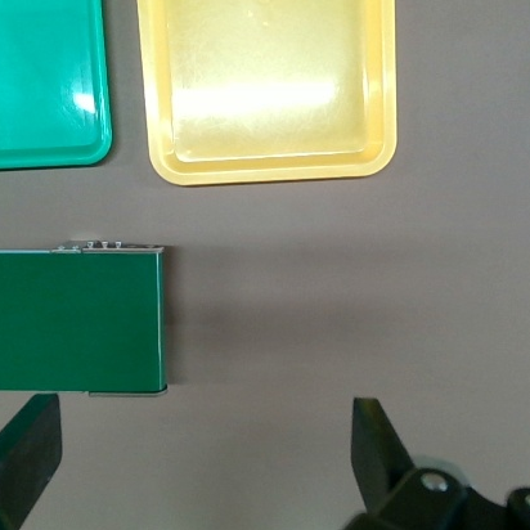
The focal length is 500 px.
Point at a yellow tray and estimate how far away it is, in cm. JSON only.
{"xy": [268, 13], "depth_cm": 53.7}
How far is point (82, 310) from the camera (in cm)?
51.7
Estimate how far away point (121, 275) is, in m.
0.51
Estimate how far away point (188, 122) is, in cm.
55.6
